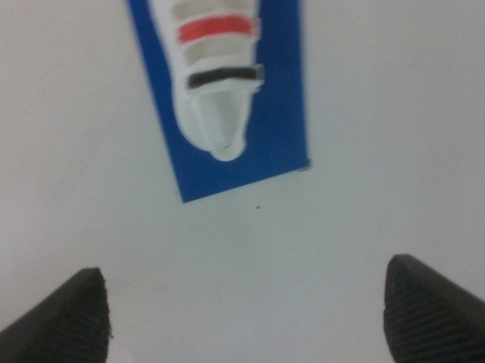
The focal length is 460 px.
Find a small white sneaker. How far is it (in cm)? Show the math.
Position in the image: (207, 28)
Edge pixels: (171, 81), (261, 76)
Size in pixels = sqrt((261 - 171)**2 + (81 - 76)**2) = 90 px
Physical size ~ 4.9 cm
Depth = focal length * physical size / size in pixels = 460 * 4.9 / 90 = 25.0 cm
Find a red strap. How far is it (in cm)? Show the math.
Position in the image: (235, 24)
Edge pixels: (179, 32), (253, 23)
Size in pixels = sqrt((253 - 179)**2 + (32 - 23)**2) = 75 px
Physical size ~ 4.1 cm
Depth = focal length * physical size / size in pixels = 460 * 4.1 / 75 = 25.1 cm
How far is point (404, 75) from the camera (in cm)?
33.2
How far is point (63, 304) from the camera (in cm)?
9.5
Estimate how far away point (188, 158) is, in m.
0.315
